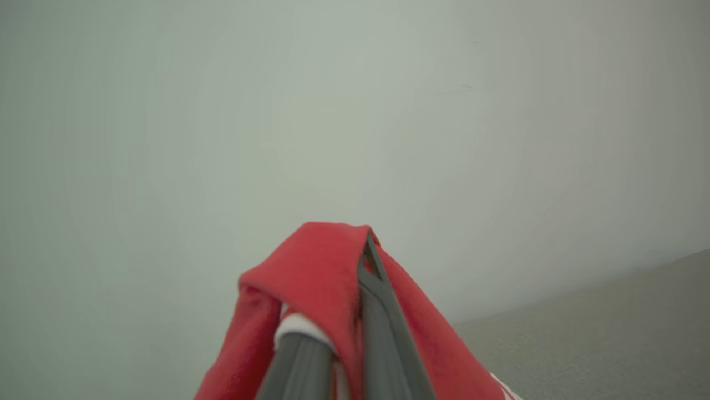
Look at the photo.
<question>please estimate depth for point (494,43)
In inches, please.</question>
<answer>24 in</answer>
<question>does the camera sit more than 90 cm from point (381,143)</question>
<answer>no</answer>
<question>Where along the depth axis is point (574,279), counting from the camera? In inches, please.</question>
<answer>27 in</answer>
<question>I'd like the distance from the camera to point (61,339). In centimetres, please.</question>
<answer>60 cm</answer>
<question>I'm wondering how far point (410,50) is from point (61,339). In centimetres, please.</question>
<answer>105 cm</answer>
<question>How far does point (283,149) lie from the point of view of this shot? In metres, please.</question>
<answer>0.61 m</answer>
